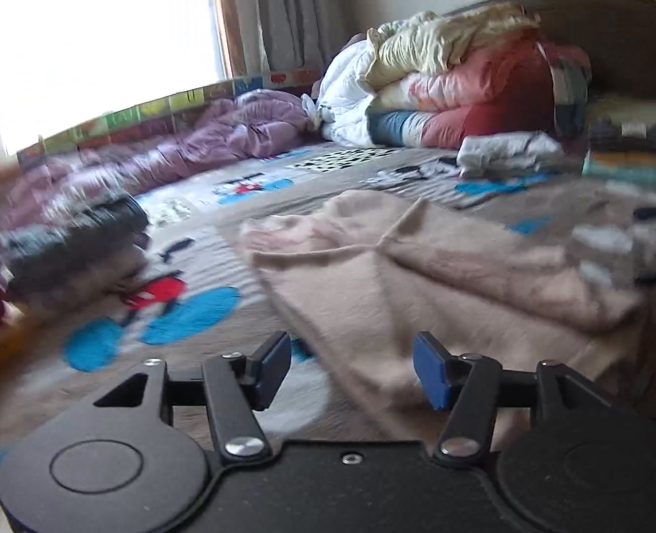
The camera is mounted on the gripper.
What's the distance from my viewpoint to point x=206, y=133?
About 156.5 cm
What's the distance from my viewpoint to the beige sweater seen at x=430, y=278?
About 31.1 cm
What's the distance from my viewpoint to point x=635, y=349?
About 19.4 cm
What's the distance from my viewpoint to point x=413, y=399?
About 19.9 cm
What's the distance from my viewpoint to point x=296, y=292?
About 33.1 cm
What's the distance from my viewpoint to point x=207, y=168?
About 146.0 cm
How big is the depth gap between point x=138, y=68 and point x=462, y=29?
About 72.9 cm
